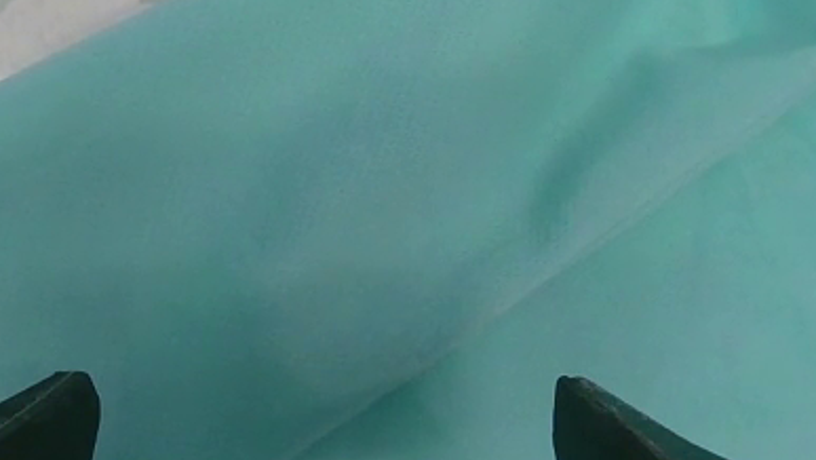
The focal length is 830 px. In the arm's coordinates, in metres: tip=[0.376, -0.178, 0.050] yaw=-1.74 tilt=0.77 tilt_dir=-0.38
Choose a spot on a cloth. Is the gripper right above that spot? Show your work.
Cloth: pixel (642, 104)
Spot straight below the gripper: (295, 351)
Gap right in the image ≈ 0.081 m
Gap up in the image ≈ 0.056 m
Image right, in the arm's axes = (cos(yaw), sin(yaw)) = (cos(-1.74), sin(-1.74)) = (-0.168, -0.986)
Image up, in the arm's axes = (-sin(yaw), cos(yaw)) = (0.986, -0.168)
Move = gap right × image right + gap up × image up = 0.081 × (-0.168, -0.986) + 0.056 × (0.986, -0.168) = (0.042, -0.089) m
Target = tip + move = (0.376, -0.178) + (0.042, -0.089) = (0.418, -0.267) m
Length of the move = √(0.042² + (-0.089)²) = 0.098 m
Lined up (within 0.02 m)? 0.098 ≥ 0.02, so no
